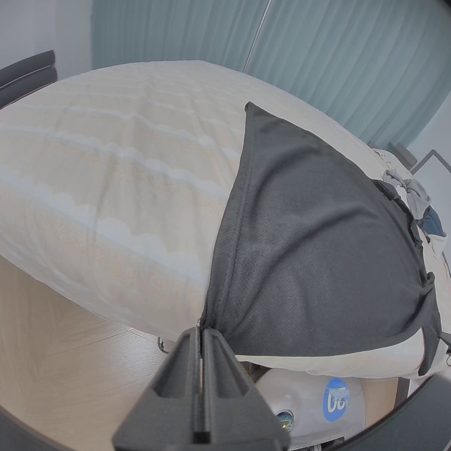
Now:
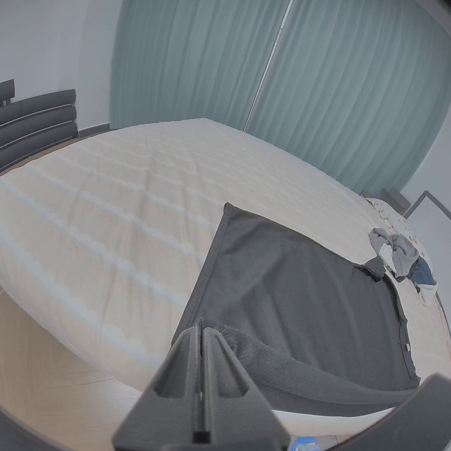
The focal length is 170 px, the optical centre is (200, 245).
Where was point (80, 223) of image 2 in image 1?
[70, 127]
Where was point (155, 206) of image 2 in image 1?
[160, 109]
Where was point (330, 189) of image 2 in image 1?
[339, 130]
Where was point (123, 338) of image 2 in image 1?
[129, 234]
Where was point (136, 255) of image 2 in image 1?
[142, 145]
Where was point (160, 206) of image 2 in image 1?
[166, 109]
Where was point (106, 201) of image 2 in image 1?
[101, 108]
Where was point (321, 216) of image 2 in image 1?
[337, 146]
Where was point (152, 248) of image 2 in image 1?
[162, 139]
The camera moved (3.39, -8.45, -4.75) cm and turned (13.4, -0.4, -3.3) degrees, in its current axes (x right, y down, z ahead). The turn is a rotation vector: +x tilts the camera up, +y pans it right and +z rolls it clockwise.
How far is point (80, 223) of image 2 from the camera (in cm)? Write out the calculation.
Match in image 1: (70, 127)
Lens distortion: too large to triangulate
Depth by eye ≈ 23.6 cm
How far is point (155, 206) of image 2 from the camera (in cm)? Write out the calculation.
Match in image 1: (160, 109)
Lens distortion: too large to triangulate
Depth by eye ≈ 30.5 cm
